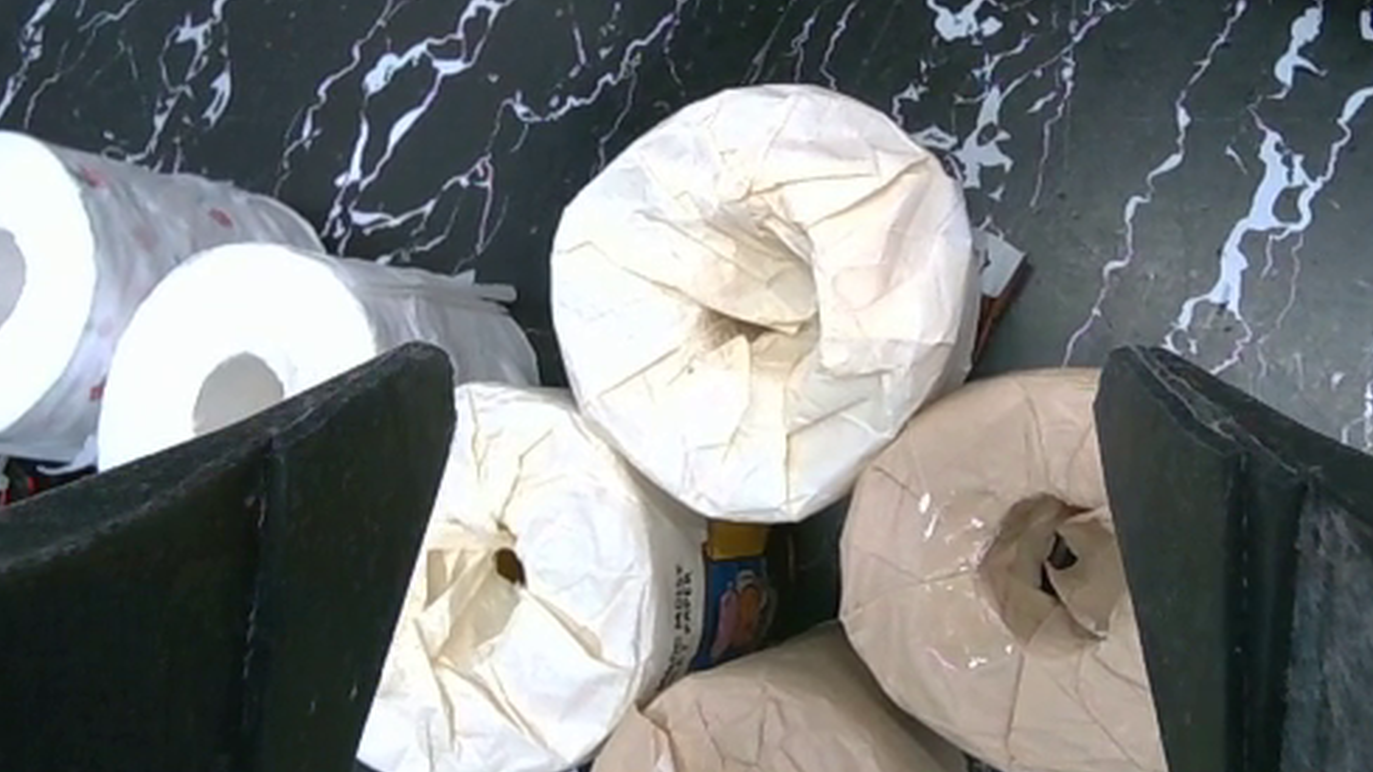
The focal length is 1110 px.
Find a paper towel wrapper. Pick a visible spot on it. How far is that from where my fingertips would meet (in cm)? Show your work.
Where the fingertips would meet: at (773, 365), depth ~ 14.9 cm
Paper towel wrapper: at (765, 287), depth ~ 30.7 cm
Ahead = object depth - fingertip depth = 30.7 - 14.9 = 15.8 cm
Right of the fingertips ~ -1.1 cm
Down from the fingertips ~ -0.4 cm
Total distance = sqrt(ahead**2 + right**2 + down**2) = sqrt(15.8**2 + (-1.1)**2 + (-0.4)**2) = 15.8 cm
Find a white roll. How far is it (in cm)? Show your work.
Pixel: (54, 237)
Edges: (92, 438), (130, 166)
Span in pixels = sqrt((130 - 92)**2 + (438 - 166)**2) = 275 px
Real span ~ 9.6 cm
Depth = focal length * real span / span in pixels = 1110 * 9.6 / 275 = 38.7 cm
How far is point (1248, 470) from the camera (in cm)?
9.9
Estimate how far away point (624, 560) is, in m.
0.294
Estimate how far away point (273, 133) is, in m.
0.495
